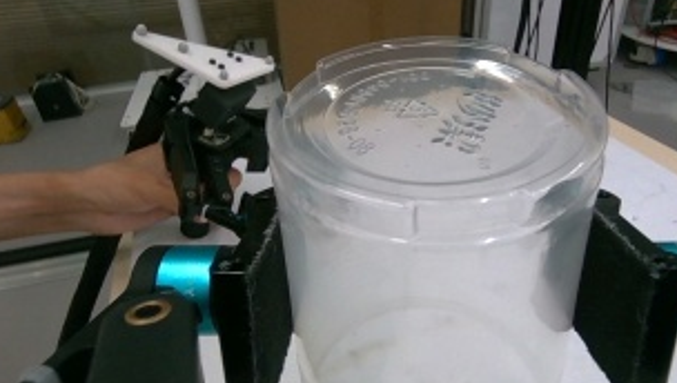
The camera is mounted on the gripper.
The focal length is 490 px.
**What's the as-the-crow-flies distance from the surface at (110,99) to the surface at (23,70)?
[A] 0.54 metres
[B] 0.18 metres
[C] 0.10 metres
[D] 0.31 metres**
D

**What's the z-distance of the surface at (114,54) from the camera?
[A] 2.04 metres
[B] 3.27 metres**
A

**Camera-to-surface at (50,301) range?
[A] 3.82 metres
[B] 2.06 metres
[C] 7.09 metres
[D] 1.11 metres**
D

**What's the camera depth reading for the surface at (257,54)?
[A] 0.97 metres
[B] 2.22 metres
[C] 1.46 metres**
B

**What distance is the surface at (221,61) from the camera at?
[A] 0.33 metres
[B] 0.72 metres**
A

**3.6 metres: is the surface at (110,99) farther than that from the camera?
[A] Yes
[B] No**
B

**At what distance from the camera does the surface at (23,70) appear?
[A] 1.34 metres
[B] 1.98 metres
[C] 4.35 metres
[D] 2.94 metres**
B

